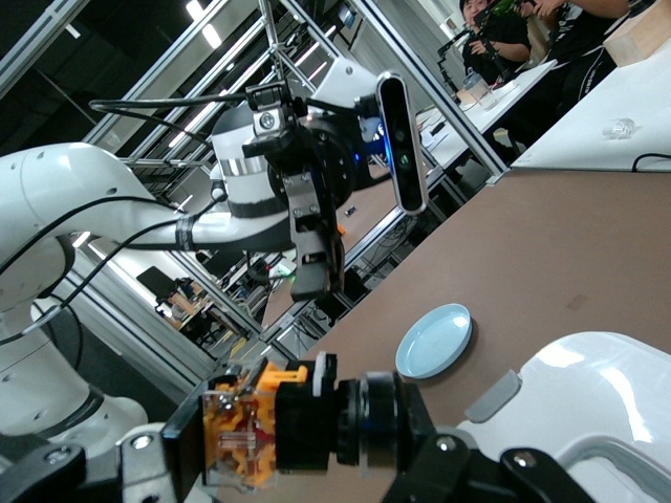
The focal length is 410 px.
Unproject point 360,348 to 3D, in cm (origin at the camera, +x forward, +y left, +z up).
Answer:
(106.9, -5.8, -25.1)

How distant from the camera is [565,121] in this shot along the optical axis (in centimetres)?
118.9

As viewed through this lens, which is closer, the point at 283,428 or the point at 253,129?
the point at 283,428

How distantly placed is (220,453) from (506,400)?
32.4 centimetres

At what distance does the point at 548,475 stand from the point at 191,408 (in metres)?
0.105

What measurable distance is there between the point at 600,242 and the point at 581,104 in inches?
28.14

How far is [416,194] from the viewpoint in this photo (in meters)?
0.295

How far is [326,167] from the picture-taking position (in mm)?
317

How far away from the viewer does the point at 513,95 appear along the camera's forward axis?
200.9cm

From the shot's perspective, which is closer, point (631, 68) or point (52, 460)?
point (52, 460)

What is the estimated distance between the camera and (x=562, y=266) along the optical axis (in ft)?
2.358

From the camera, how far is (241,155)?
330 millimetres

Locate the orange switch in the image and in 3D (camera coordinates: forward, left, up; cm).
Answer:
(278,430), at (12.8, 1.9, -5.6)

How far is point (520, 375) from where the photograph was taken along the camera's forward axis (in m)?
0.392

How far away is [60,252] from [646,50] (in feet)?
4.755

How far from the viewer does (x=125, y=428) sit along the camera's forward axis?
2.110 ft

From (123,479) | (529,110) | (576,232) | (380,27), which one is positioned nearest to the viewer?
(123,479)

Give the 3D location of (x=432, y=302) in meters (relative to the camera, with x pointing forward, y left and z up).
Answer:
(0.972, -0.226, -0.118)
